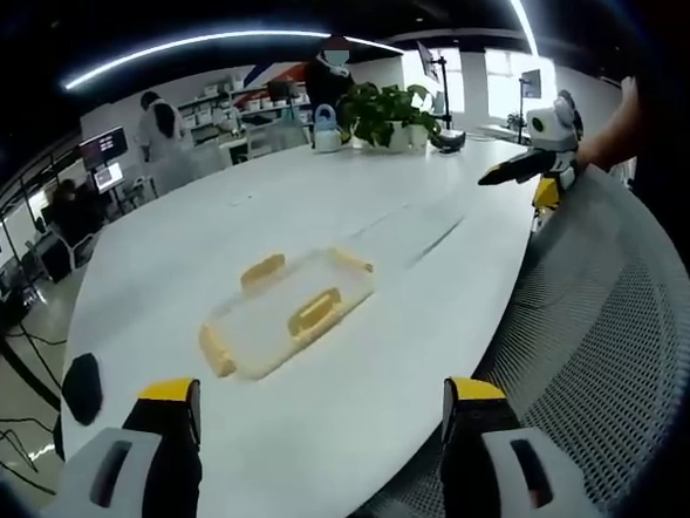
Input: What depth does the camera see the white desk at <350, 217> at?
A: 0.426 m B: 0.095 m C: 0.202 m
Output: A
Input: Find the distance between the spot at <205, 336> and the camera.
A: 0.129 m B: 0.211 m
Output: B
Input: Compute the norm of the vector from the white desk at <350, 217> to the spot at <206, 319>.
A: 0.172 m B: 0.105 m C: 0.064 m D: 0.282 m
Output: D
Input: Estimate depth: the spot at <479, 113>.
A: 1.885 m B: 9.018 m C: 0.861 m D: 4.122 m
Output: D
